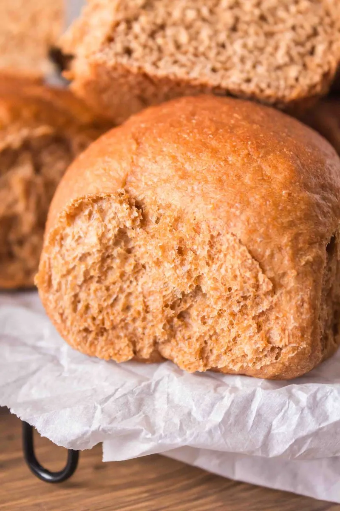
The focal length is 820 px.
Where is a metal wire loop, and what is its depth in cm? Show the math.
Position in the image: (38, 465)
Endpoints: (22, 441), (69, 477)
Apparent span = √((69 - 22)² + (477 - 441)²) = 59 px
True span ≈ 1.6 cm
Distance = focal length · true span / apparent span = 820 · 1.6 / 59 = 22.2 cm
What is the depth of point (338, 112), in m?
0.276
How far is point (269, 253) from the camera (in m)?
0.208
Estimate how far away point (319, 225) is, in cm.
21.3
